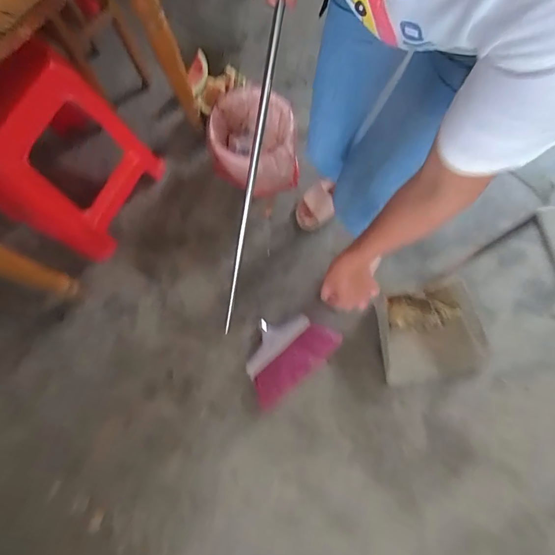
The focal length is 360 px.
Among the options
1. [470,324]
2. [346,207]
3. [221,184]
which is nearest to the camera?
[346,207]

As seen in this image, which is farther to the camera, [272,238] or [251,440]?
[272,238]

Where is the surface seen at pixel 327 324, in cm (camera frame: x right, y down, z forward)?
(14.8, 13.8, 105.9)

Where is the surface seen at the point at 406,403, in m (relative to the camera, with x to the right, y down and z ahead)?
(0.365, 0.357, 1.013)

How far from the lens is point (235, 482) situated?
39.32 inches

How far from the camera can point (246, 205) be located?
82.6 centimetres

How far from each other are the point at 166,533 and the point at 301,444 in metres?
0.437

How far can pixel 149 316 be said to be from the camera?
1101 millimetres

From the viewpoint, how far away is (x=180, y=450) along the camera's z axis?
1018 millimetres

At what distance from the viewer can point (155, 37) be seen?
892 millimetres

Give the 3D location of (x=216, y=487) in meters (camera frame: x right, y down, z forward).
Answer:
(-0.170, 0.585, 0.999)

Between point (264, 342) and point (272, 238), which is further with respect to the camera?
point (272, 238)

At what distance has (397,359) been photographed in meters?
1.044

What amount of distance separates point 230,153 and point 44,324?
2.543ft

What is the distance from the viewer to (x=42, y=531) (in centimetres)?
98.0

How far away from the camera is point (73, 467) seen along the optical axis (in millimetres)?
1004

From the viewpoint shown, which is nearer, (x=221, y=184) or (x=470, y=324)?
(x=470, y=324)

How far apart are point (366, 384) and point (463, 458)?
1.024 ft

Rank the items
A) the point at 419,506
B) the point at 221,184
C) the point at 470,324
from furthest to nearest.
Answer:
the point at 221,184
the point at 470,324
the point at 419,506

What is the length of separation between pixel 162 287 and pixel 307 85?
95.7cm

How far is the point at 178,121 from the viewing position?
1.311 metres

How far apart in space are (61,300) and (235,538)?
84.9 centimetres

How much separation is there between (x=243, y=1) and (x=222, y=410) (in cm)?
185.0
